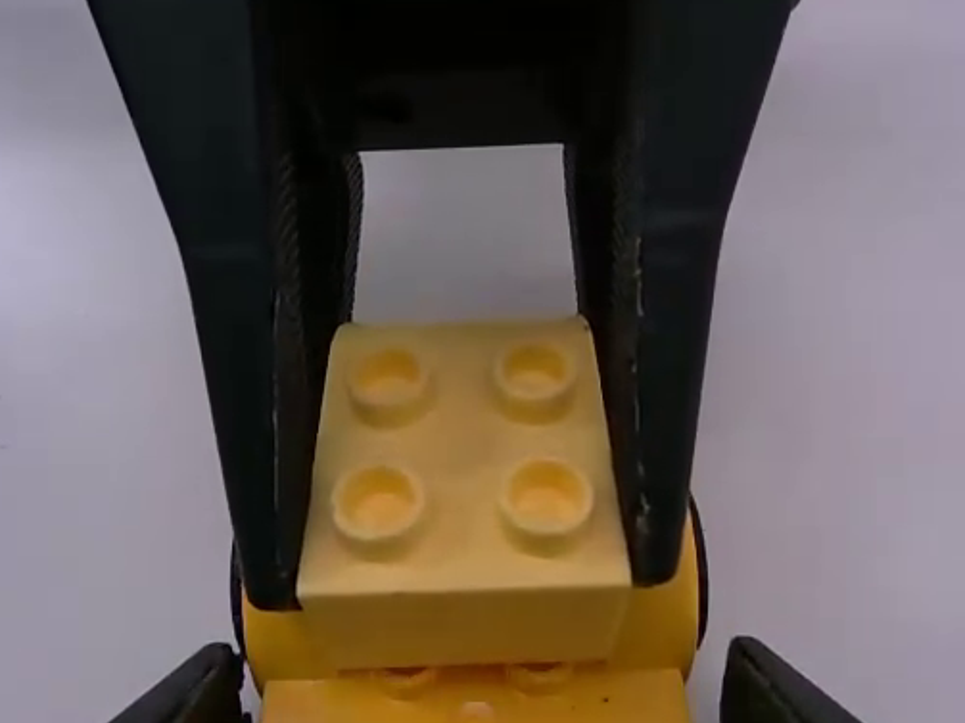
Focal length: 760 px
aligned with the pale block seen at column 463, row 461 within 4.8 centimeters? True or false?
true
